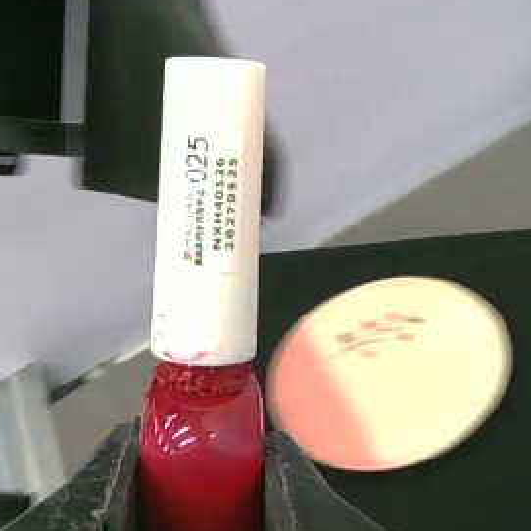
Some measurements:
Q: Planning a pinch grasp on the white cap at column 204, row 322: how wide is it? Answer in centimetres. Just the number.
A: 1.5
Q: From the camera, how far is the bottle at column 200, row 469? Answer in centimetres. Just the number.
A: 11.7
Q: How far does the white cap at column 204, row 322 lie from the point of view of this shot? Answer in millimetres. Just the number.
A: 114
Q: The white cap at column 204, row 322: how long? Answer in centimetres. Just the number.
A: 4.4
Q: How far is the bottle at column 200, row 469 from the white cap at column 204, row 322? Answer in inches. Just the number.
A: 0.9
